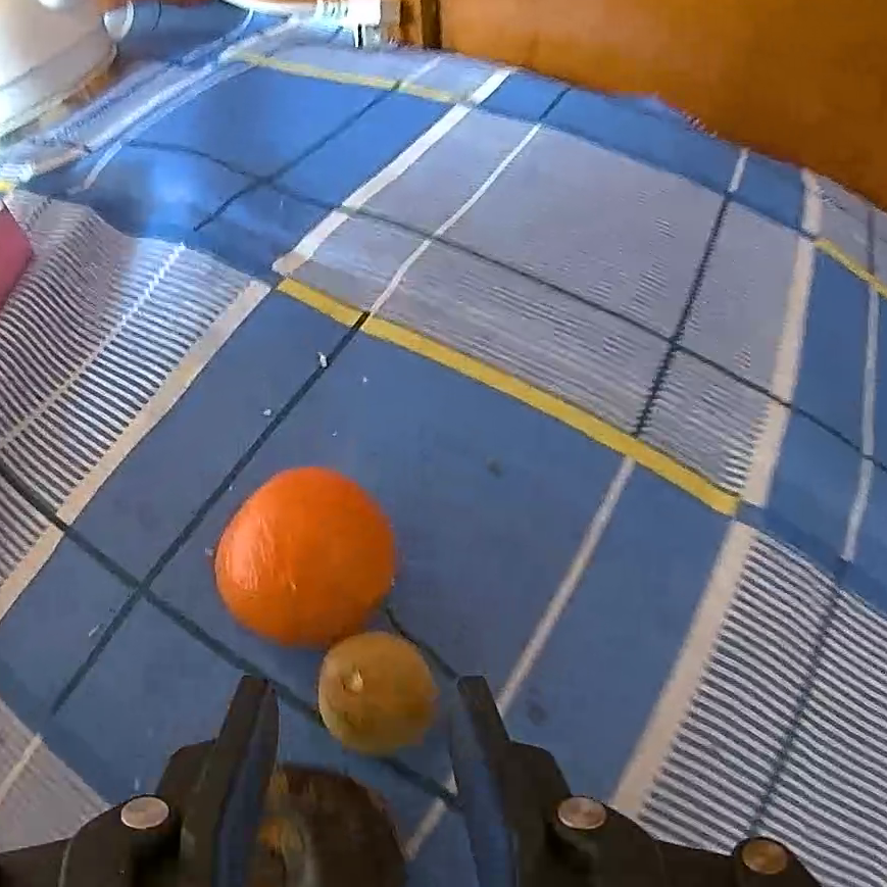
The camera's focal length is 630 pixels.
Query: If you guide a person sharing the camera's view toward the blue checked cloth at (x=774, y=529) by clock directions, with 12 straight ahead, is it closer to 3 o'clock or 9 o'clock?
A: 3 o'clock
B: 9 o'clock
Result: A
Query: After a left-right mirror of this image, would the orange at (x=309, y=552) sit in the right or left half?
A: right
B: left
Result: A
